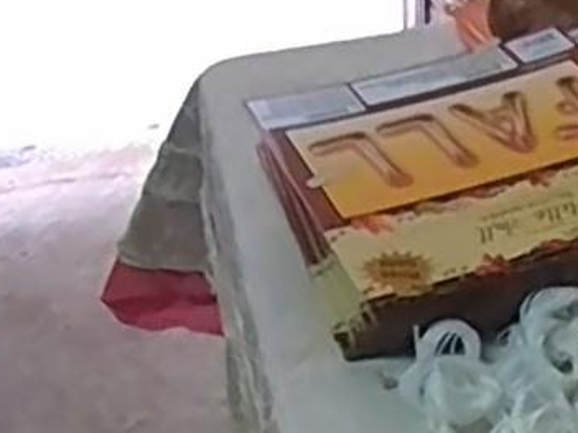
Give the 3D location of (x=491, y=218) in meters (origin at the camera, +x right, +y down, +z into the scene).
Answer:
(0.092, 0.001, 0.475)

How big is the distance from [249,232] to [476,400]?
0.528ft

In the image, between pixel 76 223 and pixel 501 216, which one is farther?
pixel 76 223

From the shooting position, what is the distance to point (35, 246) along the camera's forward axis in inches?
68.41

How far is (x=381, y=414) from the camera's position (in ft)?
1.47

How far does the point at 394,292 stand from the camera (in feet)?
1.44

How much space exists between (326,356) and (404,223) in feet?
0.23

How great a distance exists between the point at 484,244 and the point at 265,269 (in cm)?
11.2

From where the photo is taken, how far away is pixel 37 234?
1.76 metres

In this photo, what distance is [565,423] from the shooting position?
42.6 cm

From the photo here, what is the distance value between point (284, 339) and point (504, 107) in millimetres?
173

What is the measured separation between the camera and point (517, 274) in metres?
0.45

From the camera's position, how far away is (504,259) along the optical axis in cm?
45.4

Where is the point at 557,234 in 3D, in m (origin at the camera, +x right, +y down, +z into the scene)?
(0.120, 0.008, 0.466)

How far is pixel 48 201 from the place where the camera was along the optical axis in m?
1.82

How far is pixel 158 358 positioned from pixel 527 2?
96.5 centimetres

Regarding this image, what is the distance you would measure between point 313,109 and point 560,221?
142 millimetres

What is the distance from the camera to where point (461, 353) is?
448 millimetres

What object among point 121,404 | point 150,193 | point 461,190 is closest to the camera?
point 461,190

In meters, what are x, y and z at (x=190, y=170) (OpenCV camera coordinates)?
(-0.068, -0.032, 0.720)

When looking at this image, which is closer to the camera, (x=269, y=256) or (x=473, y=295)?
(x=473, y=295)

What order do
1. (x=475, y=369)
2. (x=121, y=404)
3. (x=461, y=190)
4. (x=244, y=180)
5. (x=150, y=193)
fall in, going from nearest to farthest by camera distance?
(x=475, y=369), (x=461, y=190), (x=244, y=180), (x=150, y=193), (x=121, y=404)

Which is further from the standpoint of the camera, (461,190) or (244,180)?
(244,180)
